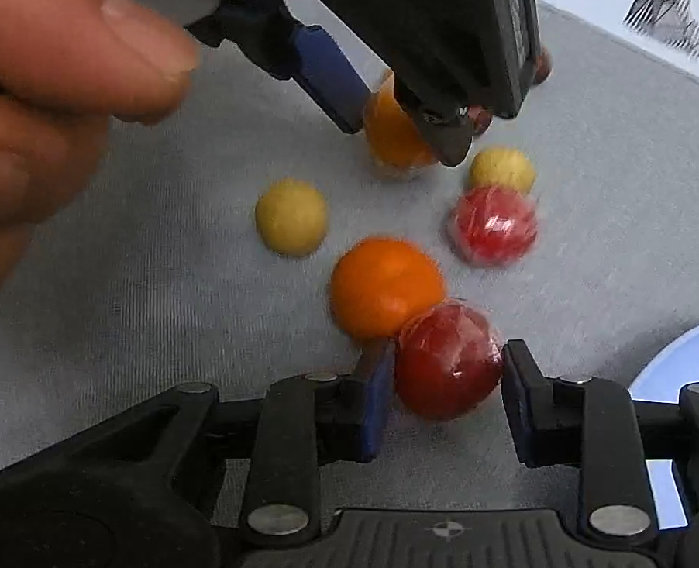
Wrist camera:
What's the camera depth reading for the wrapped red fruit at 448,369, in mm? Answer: 133 mm
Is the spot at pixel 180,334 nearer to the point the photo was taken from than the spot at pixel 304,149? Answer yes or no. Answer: yes
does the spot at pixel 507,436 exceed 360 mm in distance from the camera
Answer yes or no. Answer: no
